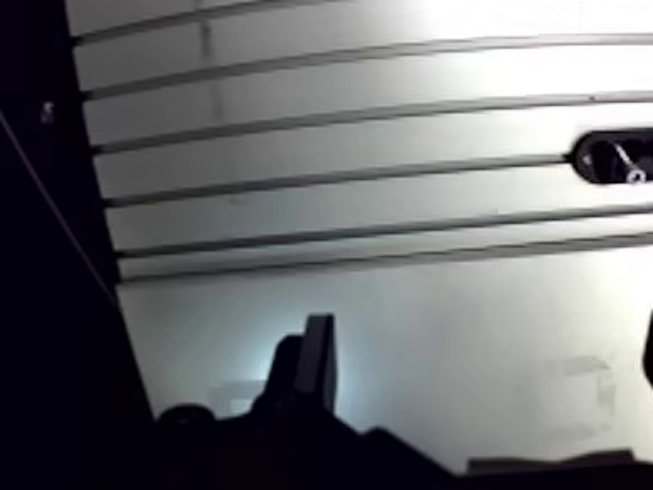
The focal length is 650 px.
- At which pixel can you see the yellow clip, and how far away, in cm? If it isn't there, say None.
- None
- How far into the scene is the spot at <329, 73>, counting from the camera? Use cm.
- Around 51.0 cm.
- Work out how far the spot at <510, 186> is from the camera's viewpoint. Use cm.
- That's 52.5 cm.
- Report the point-to-point distance between the black oval holder @ <628, 154> and the spot at <330, 159>. Use cm. If it isn't there, say None.
- Just about 24.9 cm.
